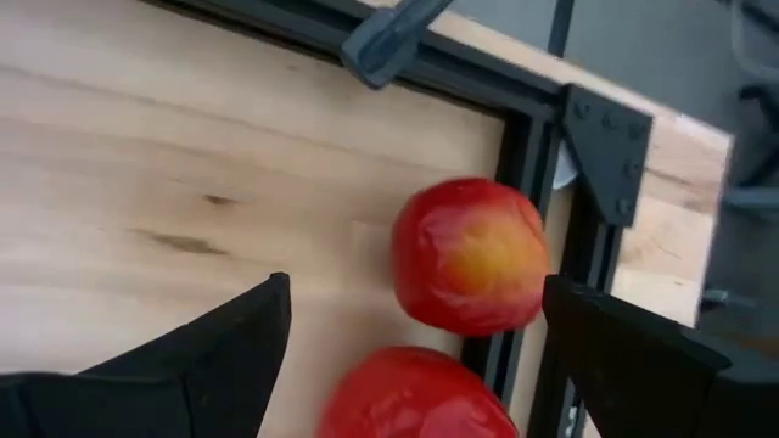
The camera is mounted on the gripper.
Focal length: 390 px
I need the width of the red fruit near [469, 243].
5.9 cm

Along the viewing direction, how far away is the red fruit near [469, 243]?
13.9 cm

